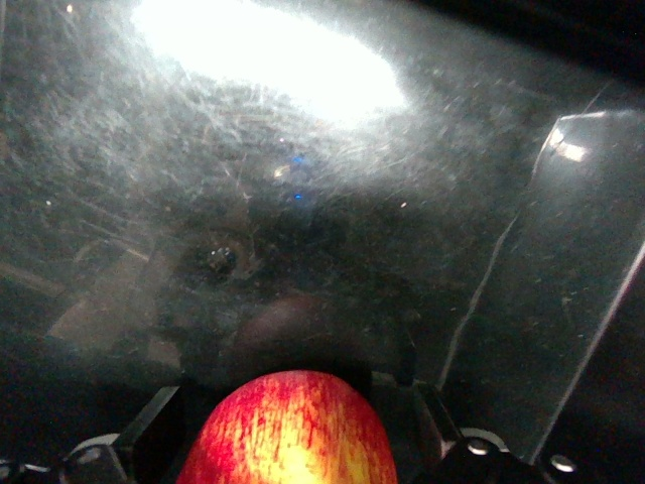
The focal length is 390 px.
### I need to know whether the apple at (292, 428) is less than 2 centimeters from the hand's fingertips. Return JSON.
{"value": false}

